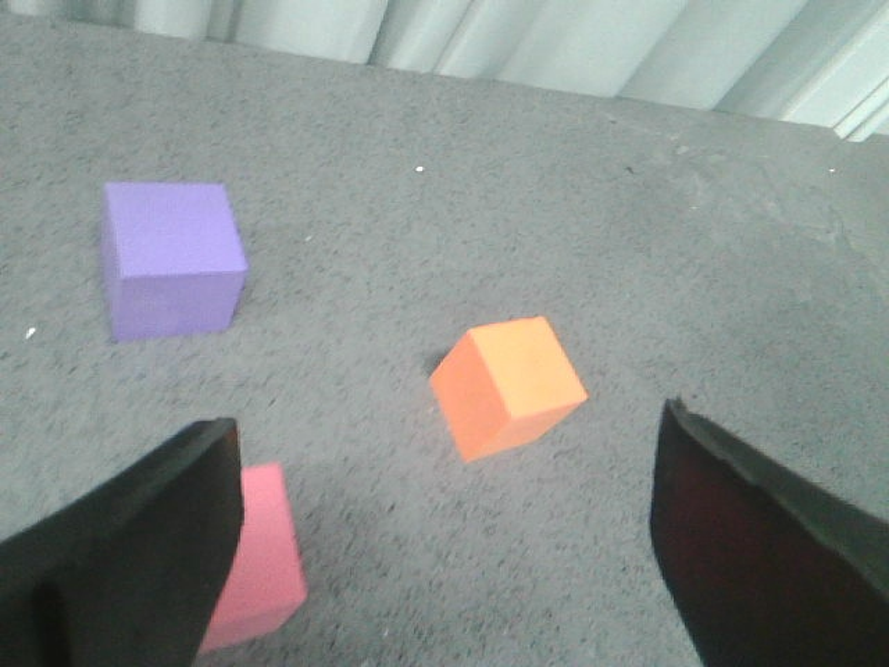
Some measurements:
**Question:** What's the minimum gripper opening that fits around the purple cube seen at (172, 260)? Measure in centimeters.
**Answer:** 7.5 centimeters.

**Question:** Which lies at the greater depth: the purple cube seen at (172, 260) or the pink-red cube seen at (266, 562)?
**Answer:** The purple cube.

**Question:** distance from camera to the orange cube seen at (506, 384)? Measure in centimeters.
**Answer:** 38.1 centimeters.

